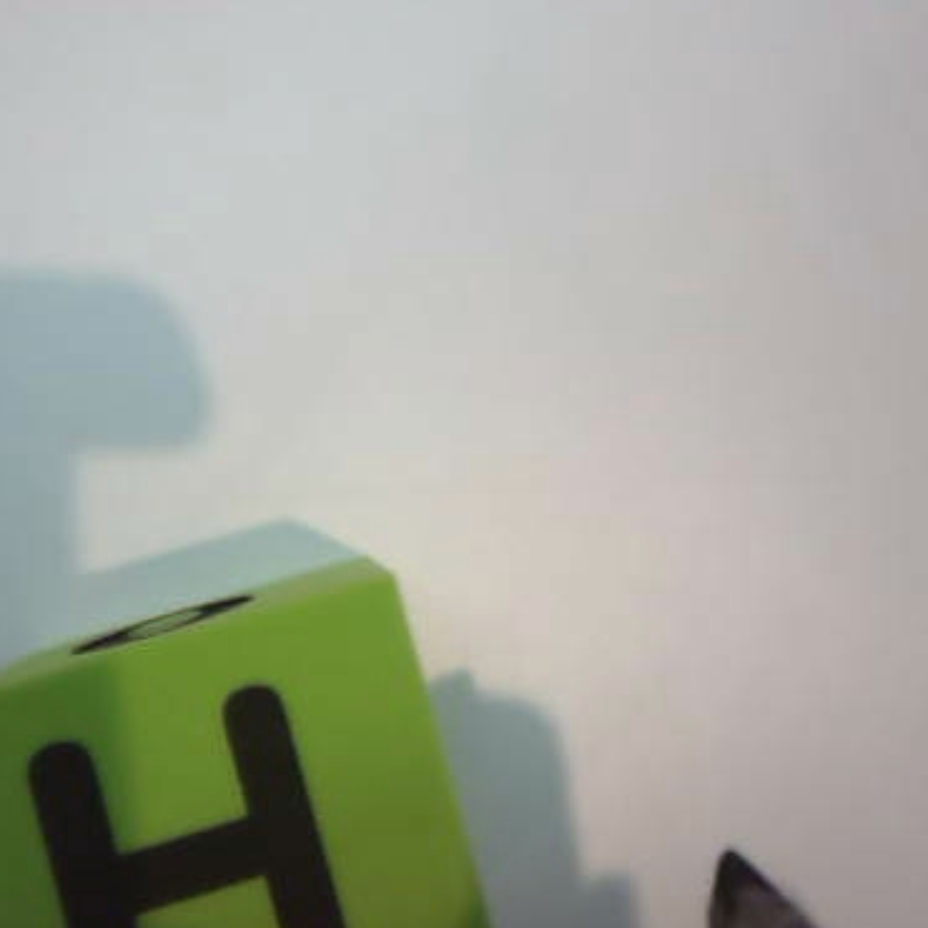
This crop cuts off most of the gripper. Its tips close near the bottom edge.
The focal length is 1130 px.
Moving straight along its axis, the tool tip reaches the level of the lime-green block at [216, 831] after 1.7 centimetres.
